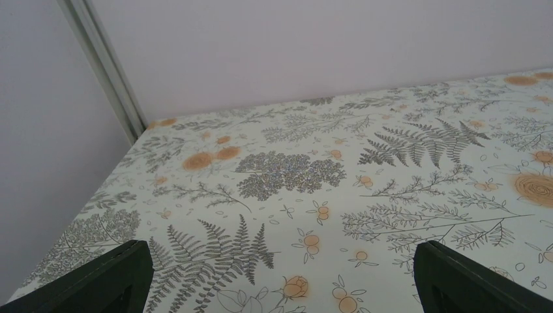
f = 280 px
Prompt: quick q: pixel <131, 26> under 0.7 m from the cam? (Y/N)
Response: Y

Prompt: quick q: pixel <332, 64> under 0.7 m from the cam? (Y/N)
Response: Y

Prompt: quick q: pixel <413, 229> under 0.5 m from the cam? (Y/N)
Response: Y

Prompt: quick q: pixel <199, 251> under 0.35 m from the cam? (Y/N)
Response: Y

